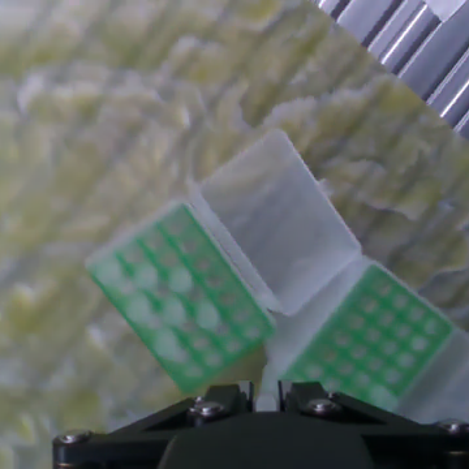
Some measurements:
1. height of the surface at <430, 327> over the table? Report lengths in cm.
About 13.4 cm.
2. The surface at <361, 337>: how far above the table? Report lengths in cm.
About 13.3 cm.
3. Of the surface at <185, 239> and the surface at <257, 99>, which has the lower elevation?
The surface at <257, 99>.
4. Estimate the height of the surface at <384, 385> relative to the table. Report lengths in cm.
About 13.4 cm.
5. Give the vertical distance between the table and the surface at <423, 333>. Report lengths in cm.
About 13.4 cm.
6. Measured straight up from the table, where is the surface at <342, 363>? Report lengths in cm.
About 13.2 cm.
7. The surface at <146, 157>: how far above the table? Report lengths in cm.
About 0.0 cm.
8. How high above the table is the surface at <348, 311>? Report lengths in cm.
About 13.0 cm.
